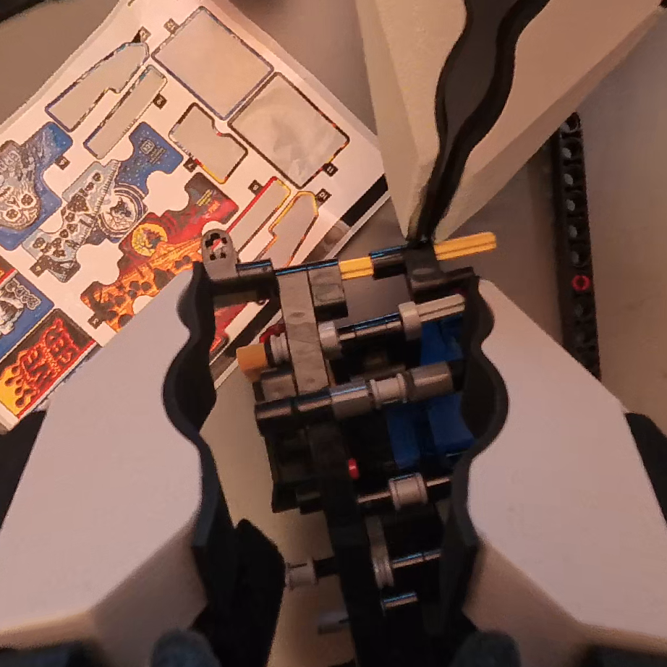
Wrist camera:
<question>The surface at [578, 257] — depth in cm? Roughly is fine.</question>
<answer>18 centimetres</answer>
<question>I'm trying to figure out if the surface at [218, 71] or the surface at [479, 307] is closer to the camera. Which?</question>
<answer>the surface at [479, 307]</answer>
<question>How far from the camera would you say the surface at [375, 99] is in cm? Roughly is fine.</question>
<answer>13 centimetres</answer>
